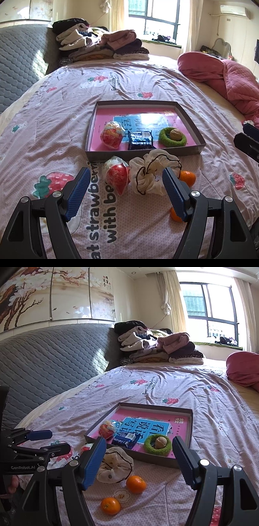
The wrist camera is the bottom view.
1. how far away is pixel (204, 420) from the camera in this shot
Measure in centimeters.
36.3
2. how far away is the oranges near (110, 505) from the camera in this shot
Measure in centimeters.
15.6
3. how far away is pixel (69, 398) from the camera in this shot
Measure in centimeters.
70.6
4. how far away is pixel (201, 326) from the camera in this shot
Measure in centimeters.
251.6
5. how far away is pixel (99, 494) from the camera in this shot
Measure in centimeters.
19.7
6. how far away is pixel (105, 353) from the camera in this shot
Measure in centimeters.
130.6
